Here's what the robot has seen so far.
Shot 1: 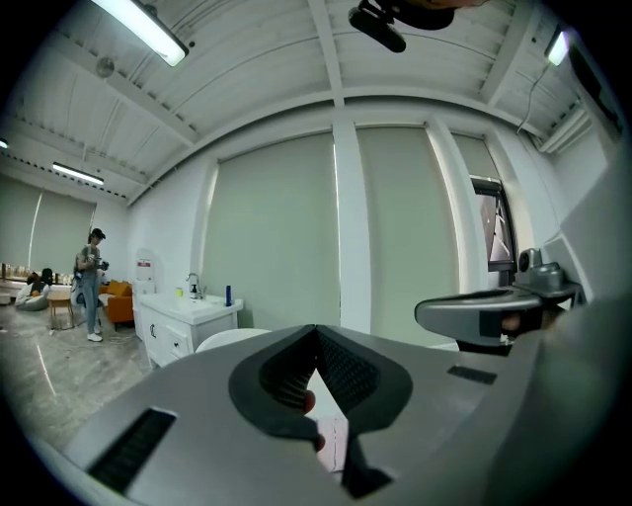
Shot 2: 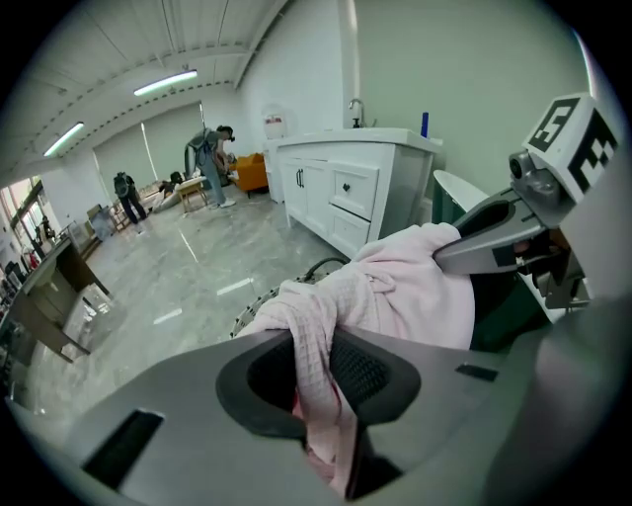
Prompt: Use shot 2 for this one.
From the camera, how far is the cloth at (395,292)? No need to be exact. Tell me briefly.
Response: The cloth at (395,292) is at a depth of 122 mm.

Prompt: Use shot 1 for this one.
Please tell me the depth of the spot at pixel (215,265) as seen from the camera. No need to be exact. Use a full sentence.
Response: The camera is separated from the spot at pixel (215,265) by 1490 mm.

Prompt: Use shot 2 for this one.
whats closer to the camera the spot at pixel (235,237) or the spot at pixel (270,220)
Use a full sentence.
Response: Of the spot at pixel (235,237) and the spot at pixel (270,220), the shallower in depth is the spot at pixel (235,237).

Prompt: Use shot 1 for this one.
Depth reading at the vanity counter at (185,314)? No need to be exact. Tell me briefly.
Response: The vanity counter at (185,314) sits 733 mm from the camera.

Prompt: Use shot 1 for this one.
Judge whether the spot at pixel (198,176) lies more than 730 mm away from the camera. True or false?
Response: True.

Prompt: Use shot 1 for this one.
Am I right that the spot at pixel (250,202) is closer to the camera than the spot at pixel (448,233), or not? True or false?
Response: False.

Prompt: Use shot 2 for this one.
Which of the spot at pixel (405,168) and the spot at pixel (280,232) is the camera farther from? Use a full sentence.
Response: Of the two, the spot at pixel (405,168) and the spot at pixel (280,232), the farther is the spot at pixel (280,232).

